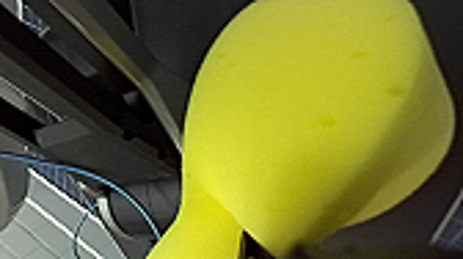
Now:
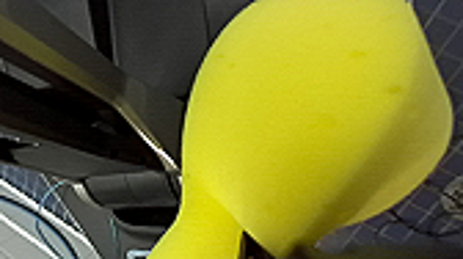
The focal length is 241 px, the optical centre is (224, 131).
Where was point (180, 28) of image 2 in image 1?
[205, 31]
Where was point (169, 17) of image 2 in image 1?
[192, 21]
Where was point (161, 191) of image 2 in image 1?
hidden
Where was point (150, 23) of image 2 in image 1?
[173, 30]
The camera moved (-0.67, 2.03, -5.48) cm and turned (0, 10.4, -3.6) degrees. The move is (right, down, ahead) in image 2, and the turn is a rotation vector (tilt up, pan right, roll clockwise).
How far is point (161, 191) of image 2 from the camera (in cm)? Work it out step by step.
In image 1: hidden, so can't triangulate
Depth ~ 27.0 cm
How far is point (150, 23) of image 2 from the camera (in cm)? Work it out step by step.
In image 1: (173, 30)
Lens distortion: small
Without the rotation = (173, 30) rotated by (0, -10.4, 3.6) degrees = (132, 20)
Shift in x = 132 - 150 = -18 px
Pixels from centre = 132 - 224 = -92 px
Depth = (focal length * move right - pixels from centre * move ahead) / shift = (241 * (-0.67) - (-92) * (-5.48)) / (-18) = (-161.47 - 504.16) / (-18) = -665.63 / (-18) = 37.0 cm
